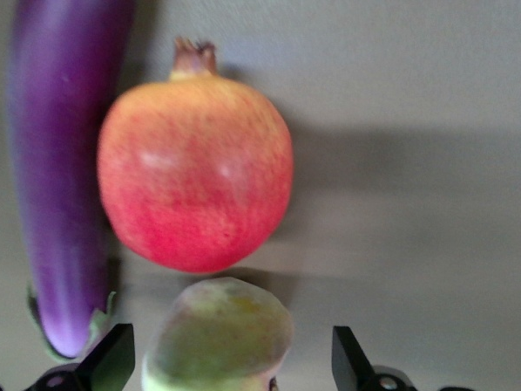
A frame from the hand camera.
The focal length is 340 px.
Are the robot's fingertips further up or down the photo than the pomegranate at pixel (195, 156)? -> down
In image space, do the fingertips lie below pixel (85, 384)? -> no
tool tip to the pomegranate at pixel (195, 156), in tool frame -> left 0.009 m / up 0.083 m / back 0.053 m
